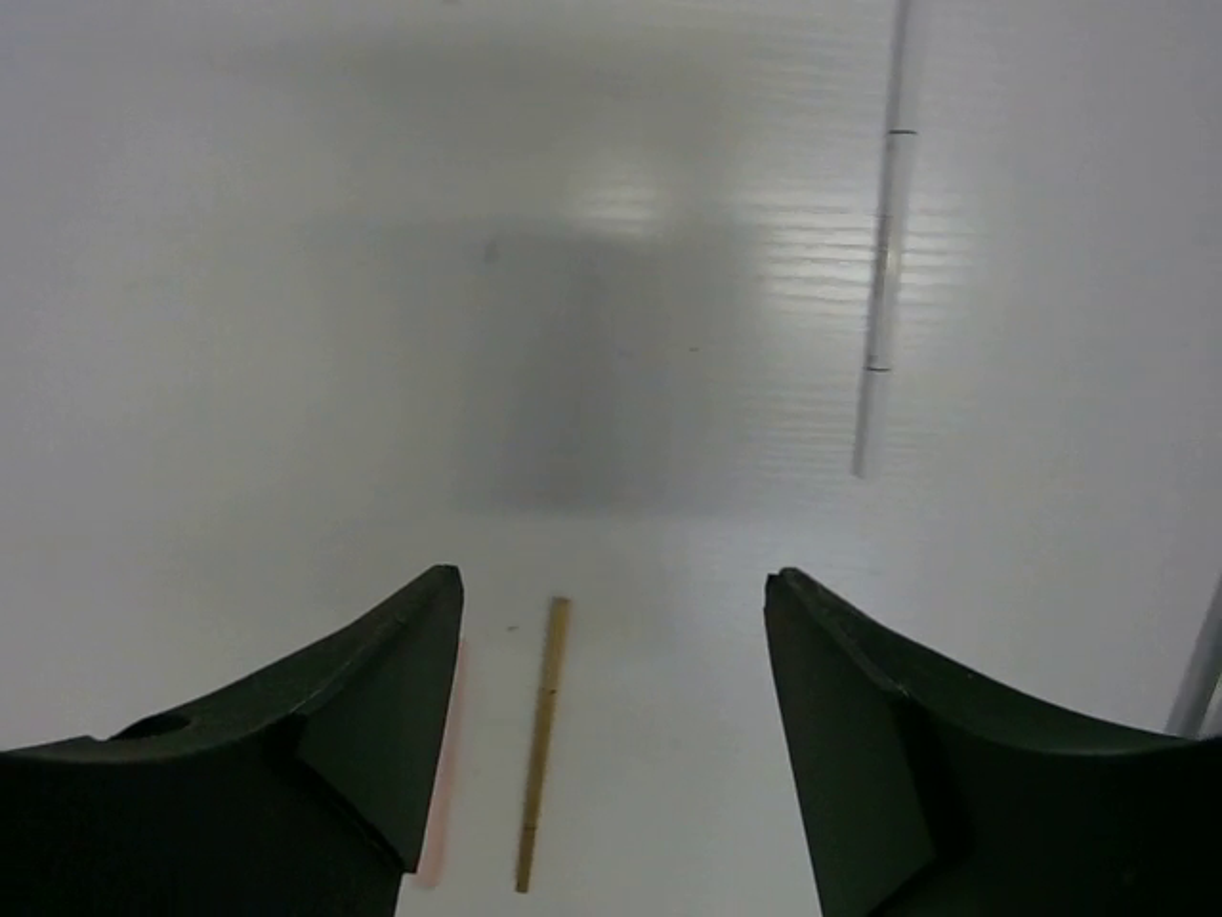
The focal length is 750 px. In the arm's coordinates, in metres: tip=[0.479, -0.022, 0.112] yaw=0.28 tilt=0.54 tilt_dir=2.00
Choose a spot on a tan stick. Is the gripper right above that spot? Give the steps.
Tan stick: at (558, 619)
Spot straight below the gripper: (645, 416)
Gap right in the image ≈ -0.033 m
Gap up in the image ≈ -0.083 m
Image right, in the arm's axes = (cos(yaw), sin(yaw)) = (cos(0.28), sin(0.28)) = (0.961, 0.276)
Image up, in the arm's axes = (-sin(yaw), cos(yaw)) = (-0.276, 0.961)
Move = gap right × image right + gap up × image up = -0.033 × (0.961, 0.276) + (-0.083) × (-0.276, 0.961) = (-0.009, -0.089) m
Goal = tip + move = (0.479, -0.022) + (-0.009, -0.089) = (0.470, -0.111) m
Length of the move = √((-0.009)² + (-0.089)²) = 0.089 m
Lined up (within 0.02 m)? 0.089 ≥ 0.02, so no
